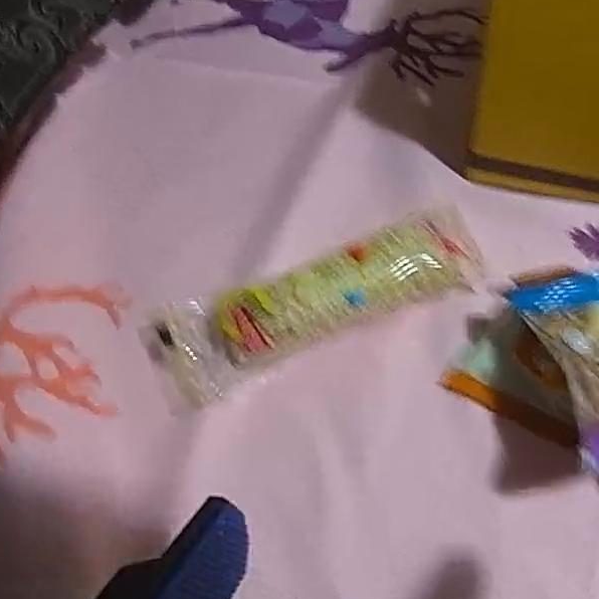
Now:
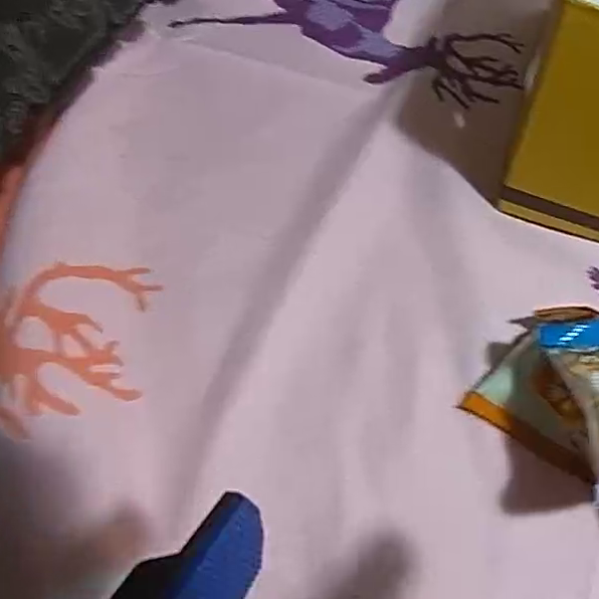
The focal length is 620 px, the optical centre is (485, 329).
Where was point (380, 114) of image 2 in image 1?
[341, 100]
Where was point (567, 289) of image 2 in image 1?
[544, 251]
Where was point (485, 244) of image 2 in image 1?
[458, 216]
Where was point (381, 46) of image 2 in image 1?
[340, 36]
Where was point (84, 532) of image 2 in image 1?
[72, 551]
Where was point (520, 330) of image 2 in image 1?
[498, 299]
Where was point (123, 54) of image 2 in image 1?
[84, 79]
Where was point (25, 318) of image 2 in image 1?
[1, 345]
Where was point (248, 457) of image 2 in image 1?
[228, 461]
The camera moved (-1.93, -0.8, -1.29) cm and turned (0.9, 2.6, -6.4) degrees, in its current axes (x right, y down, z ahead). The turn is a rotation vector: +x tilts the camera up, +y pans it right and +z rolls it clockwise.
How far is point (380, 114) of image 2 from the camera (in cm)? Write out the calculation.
In image 1: (341, 100)
Lens distortion: too large to triangulate
Estimated depth ~ 31.5 cm
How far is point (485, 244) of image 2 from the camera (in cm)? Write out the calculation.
In image 1: (458, 216)
Lens distortion: small
Corrected for the turn = (458, 216) rotated by (-0.9, -2.6, 6.4) degrees = (442, 222)
Shift in x = 442 - 485 = -43 px
Pixels from centre = 442 - 485 = -43 px
Depth = (focal length * move right - pixels from centre * move ahead) / shift = (620 * (-1.93) - (-43) * (-1.29)) / (-43) = (-1196.6 - 55.47) / (-43) = -1252.07 / (-43) = 29.1 cm
